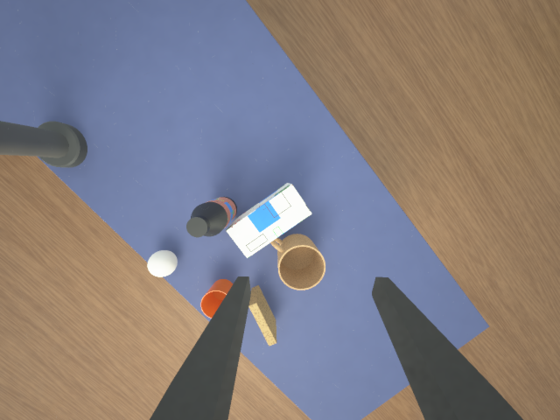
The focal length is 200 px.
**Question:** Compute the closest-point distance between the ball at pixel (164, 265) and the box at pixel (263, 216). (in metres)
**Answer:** 0.155

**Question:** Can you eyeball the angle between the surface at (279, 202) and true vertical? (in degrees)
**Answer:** 90

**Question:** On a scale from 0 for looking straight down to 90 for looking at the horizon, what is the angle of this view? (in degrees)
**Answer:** 9

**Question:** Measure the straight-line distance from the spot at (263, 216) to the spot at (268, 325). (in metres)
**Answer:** 0.248

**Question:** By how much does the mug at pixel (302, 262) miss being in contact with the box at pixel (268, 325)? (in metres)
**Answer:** 0.076

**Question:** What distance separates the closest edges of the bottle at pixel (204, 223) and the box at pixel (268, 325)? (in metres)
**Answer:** 0.171

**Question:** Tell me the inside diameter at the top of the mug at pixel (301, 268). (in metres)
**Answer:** 0.088

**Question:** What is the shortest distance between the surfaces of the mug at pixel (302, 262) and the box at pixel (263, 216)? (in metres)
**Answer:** 0.006

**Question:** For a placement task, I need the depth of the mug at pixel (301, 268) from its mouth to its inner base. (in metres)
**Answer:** 0.082

